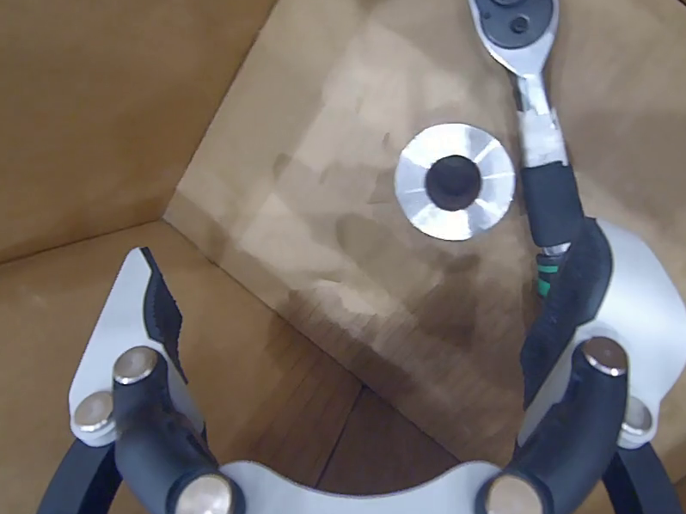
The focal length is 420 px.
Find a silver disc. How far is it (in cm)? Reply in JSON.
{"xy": [493, 153], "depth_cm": 14.8}
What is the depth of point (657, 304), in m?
0.08
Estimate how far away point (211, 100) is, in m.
0.19
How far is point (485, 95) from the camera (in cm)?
17.3
